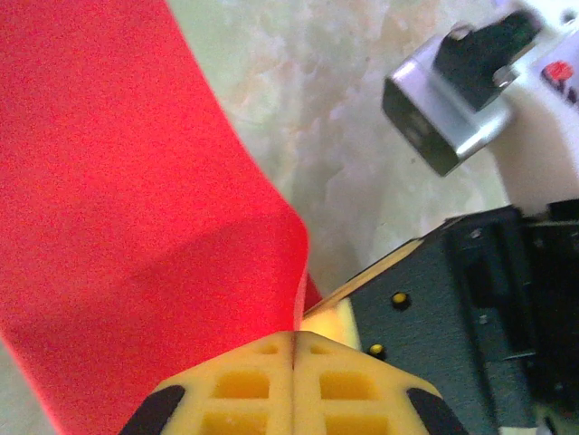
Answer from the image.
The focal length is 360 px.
What distance is point column 327, row 46 from the camera at?
[A] 21 cm [B] 45 cm
A

Which one is less deep in the scene, point column 393, row 45 or point column 123, row 284?
[A] point column 393, row 45 [B] point column 123, row 284
B

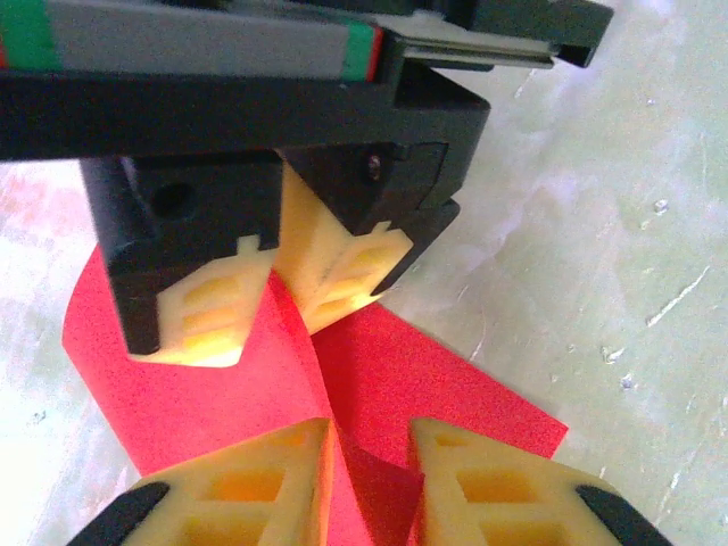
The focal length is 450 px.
What distance is point column 598, row 191 from the camera at?
[A] 3 cm [B] 11 cm [C] 6 cm
B

Which one is less deep in the scene, point column 411, row 361 or point column 168, row 303?
[A] point column 168, row 303 [B] point column 411, row 361
A

